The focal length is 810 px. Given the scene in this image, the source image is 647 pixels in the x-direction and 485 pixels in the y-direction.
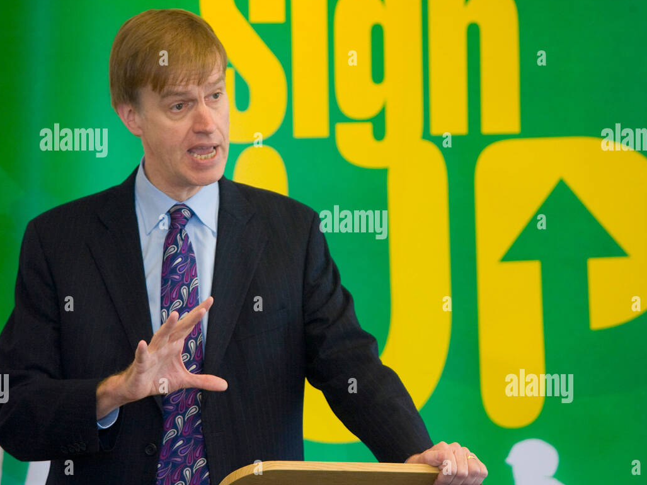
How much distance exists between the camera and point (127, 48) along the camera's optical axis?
90.4 inches

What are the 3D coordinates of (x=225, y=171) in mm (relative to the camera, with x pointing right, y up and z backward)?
(-412, 302, -3465)

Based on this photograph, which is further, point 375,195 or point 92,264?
point 375,195

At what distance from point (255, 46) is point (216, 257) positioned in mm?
1483

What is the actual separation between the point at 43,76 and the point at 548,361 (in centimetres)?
242

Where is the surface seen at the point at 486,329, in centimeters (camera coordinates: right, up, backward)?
(69, -37, -343)

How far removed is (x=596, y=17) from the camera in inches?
137

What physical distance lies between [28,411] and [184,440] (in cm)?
39

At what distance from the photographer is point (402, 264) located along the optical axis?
3432 millimetres

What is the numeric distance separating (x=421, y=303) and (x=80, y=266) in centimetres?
162

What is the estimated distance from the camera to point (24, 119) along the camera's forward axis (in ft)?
11.1

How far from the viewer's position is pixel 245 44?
3.44 metres

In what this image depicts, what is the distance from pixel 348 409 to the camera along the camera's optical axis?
216cm

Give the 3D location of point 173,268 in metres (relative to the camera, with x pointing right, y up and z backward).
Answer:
(-0.41, -0.07, -2.23)

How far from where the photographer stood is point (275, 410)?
2237mm

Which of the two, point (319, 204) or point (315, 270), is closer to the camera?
point (315, 270)

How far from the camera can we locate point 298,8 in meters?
3.44

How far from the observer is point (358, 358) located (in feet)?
7.18

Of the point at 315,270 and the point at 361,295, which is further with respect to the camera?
the point at 361,295

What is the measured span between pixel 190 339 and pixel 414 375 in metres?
1.49

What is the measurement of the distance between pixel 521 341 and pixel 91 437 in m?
2.02
